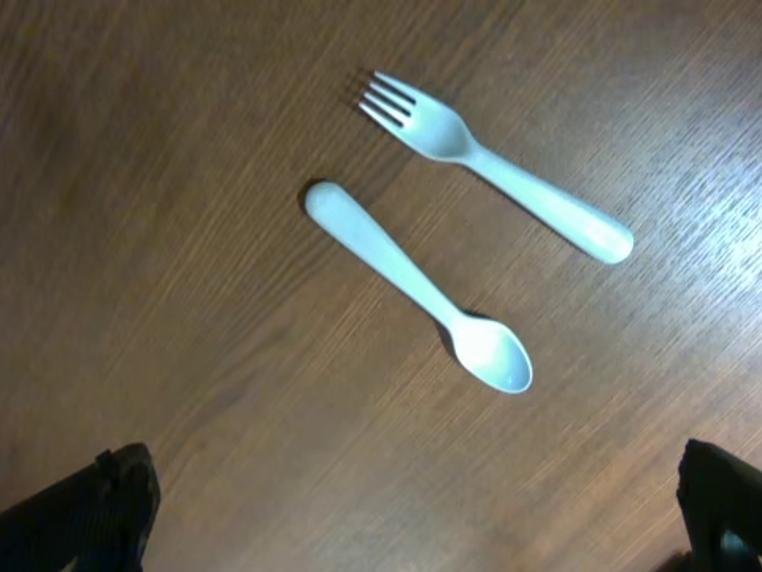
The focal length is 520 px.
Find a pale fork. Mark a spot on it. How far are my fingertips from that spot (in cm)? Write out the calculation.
Where the fingertips would meet: at (403, 473), depth ~ 9.5 cm
Pale fork: at (426, 124), depth ~ 25.1 cm
Forward = object depth - fingertip depth = 25.1 - 9.5 = 15.6 cm
Right of the fingertips ~ 1.1 cm
Down from the fingertips ~ -11.2 cm
Distance = sqrt(forward**2 + right**2 + down**2) = sqrt(15.6**2 + 1.1**2 + (-11.2)**2) = 19.2 cm
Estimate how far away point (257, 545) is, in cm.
34.8
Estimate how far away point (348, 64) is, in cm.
24.5
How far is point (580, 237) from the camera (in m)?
0.272
